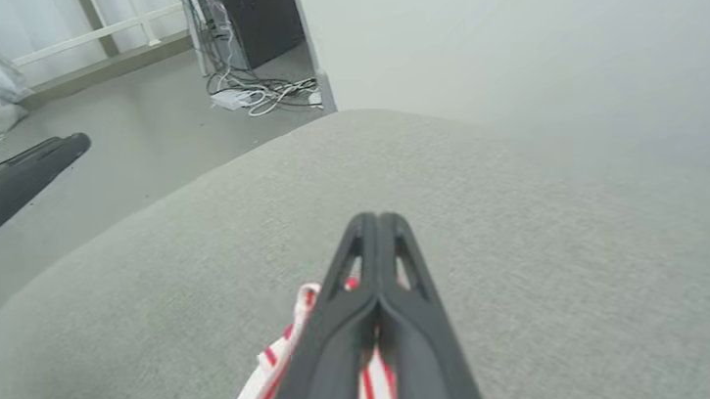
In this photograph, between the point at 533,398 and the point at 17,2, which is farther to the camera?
the point at 17,2

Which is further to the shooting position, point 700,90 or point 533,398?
point 700,90

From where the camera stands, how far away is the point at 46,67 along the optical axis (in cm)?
274.4

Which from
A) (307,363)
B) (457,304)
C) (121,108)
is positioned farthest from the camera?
(121,108)

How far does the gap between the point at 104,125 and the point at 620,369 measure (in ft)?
8.418

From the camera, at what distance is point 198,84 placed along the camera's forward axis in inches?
94.83

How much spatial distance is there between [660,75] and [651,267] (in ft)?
1.500

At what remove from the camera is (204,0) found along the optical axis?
2.046 meters

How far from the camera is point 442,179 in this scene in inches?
16.54

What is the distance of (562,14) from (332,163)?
439 mm

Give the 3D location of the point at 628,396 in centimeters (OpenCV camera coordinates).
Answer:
(12.6, 9.1, 21.3)

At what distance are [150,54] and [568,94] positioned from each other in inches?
107.82

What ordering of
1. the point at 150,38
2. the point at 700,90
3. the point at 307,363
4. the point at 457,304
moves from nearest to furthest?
the point at 307,363 < the point at 457,304 < the point at 700,90 < the point at 150,38

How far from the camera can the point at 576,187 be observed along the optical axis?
0.369 meters

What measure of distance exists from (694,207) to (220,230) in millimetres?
372

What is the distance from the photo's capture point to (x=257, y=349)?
0.297 m

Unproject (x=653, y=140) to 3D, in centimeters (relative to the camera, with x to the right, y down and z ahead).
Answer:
(42.8, -8.5, 66.4)

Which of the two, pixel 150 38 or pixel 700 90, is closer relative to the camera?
pixel 700 90

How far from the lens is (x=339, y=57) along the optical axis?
47.05 inches

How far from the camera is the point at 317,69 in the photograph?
1294 mm

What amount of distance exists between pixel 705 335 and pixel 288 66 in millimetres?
2308

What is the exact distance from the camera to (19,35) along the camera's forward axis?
2.646 metres

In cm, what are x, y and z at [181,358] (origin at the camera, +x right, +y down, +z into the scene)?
(-10.9, 10.1, 31.0)
